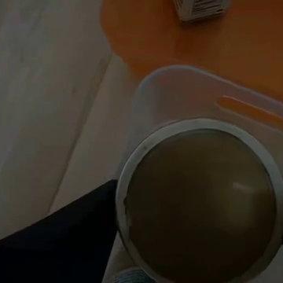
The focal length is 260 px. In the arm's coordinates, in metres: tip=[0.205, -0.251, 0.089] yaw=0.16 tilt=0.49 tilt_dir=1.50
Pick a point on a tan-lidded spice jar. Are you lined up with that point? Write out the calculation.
Tan-lidded spice jar: pixel (202, 199)
Spot straight below the gripper: (194, 188)
Offset right in the picture ≈ -0.002 m
Offset up in the picture ≈ -0.003 m
Picture right, in the arm's axes = (cos(yaw), sin(yaw)) = (cos(0.16), sin(0.16)) = (0.987, 0.159)
Picture up, in the arm's axes = (-sin(yaw), cos(yaw)) = (-0.159, 0.987)
Move = offset right · picture right + offset up · picture up = -0.002 · (0.987, 0.159) + (-0.003) · (-0.159, 0.987) = (-0.001, -0.003) m
Target = tip + move = (0.205, -0.251) + (-0.001, -0.003) = (0.204, -0.254) m
Length of the move = √((-0.001)² + (-0.003)²) = 0.003 m
Lined up (within 0.02 m)? 0.003 < 0.02, so yes
